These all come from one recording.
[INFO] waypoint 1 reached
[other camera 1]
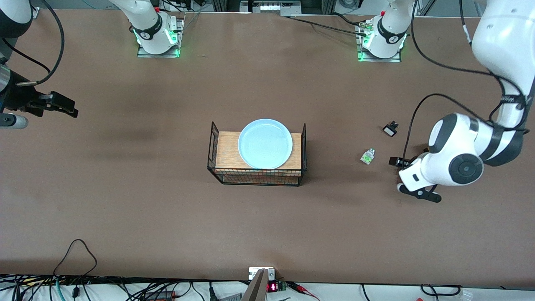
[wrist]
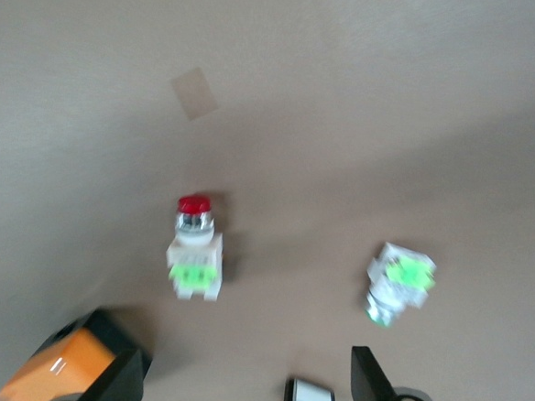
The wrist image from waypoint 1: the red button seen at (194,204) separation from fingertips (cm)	13
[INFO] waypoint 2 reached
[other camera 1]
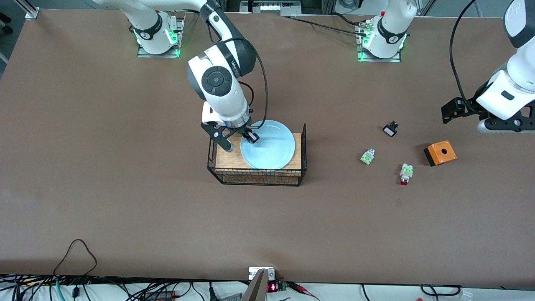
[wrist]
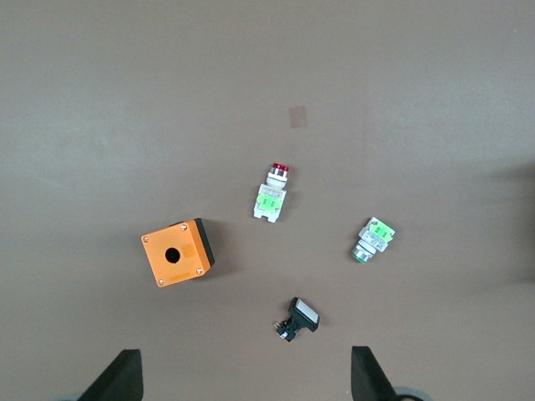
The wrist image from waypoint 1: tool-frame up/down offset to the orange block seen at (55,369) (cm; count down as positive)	6
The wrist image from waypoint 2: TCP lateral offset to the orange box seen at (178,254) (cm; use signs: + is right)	-12
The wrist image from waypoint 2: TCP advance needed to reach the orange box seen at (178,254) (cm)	33
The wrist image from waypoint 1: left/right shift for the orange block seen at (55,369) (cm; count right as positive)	-15
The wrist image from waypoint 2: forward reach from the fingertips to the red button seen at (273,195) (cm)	35
